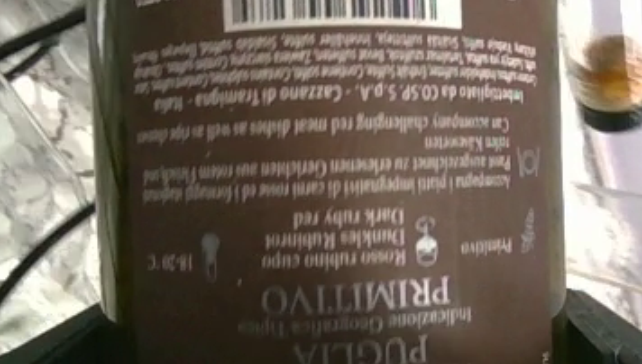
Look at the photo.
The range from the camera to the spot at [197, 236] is 4.0 inches.
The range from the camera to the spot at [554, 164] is 4.6 inches.
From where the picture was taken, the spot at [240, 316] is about 3.8 inches away.
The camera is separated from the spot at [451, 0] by 4.0 inches.
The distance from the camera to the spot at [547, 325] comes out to 4.4 inches.
